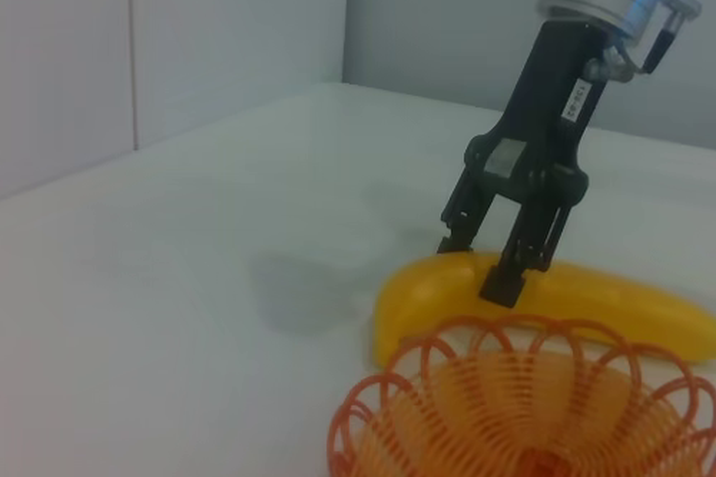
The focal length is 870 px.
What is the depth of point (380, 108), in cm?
94.2
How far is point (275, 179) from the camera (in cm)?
69.8
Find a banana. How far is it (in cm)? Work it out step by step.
Position in the image: (623, 300)
Opposite edges: (373, 311), (698, 305)
Size in the image = √((698 - 373)² + (311 - 305)²) = 325 px
Real size ≈ 17.5 cm
Distance = focal length × real size / size in the image = 870 × 17.5 / 325 = 46.8 cm
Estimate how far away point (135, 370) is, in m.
0.418
